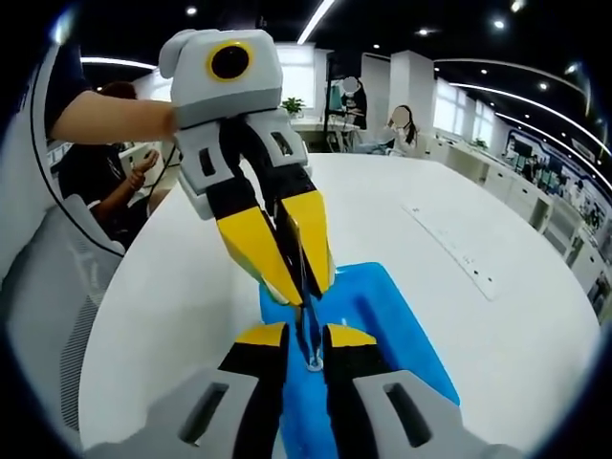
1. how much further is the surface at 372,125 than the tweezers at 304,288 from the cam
about 386.7 centimetres
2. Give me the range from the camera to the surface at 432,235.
about 33.1 centimetres
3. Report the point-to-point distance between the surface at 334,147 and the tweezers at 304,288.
about 230.2 centimetres
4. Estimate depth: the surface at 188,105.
about 8.9 centimetres
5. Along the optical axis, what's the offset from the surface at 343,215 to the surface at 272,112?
about -24.7 centimetres
